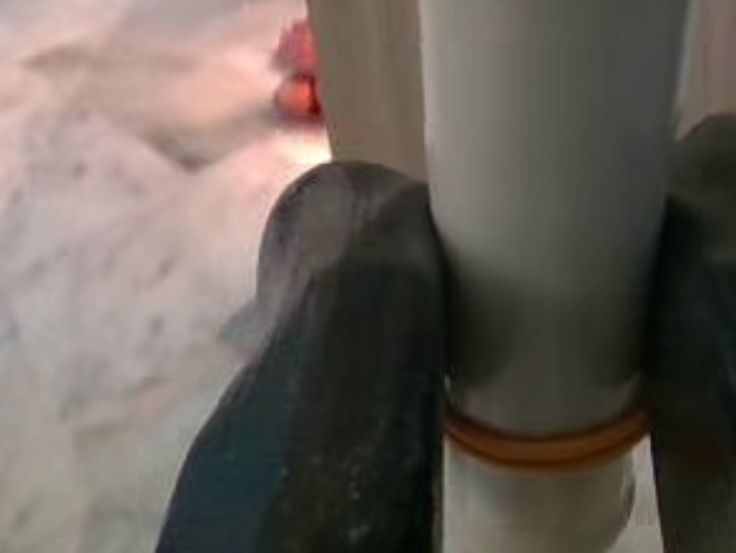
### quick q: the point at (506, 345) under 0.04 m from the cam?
no

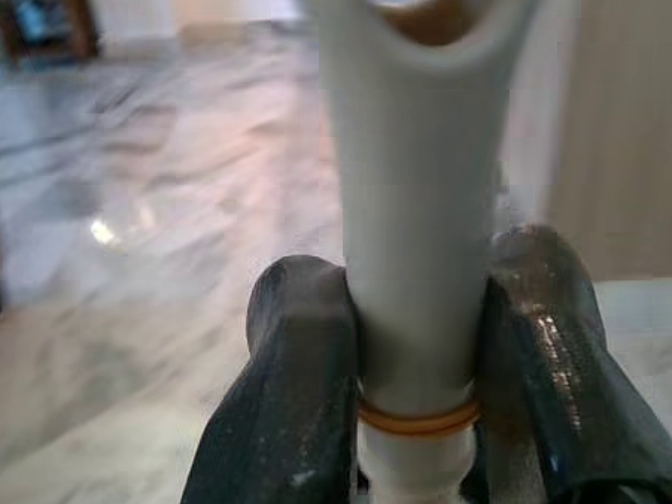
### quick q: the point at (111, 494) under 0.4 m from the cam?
no

